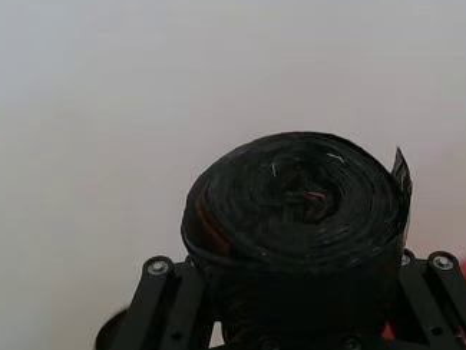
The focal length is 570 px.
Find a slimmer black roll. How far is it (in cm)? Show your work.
Position in the image: (296, 223)
Endpoints: (182, 236), (405, 236)
Size in pixels = 405 − 182 = 223 px
True size ≈ 5.3 cm
Depth = focal length × true size / size in pixels = 570 × 5.3 / 223 = 13.5 cm
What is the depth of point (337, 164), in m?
0.14
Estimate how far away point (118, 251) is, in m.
0.30
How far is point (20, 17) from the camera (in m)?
0.24
